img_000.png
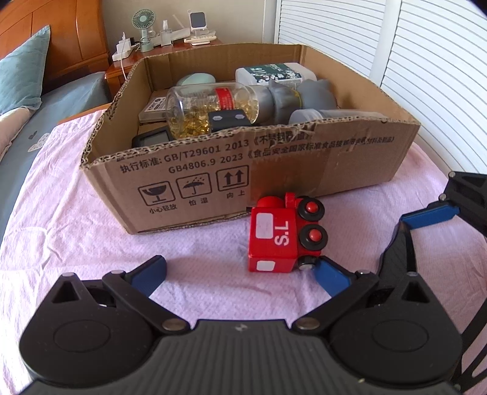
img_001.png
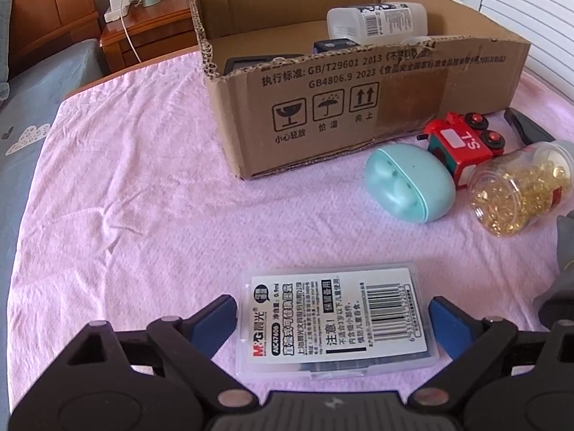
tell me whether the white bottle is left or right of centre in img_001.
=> right
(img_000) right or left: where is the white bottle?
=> left
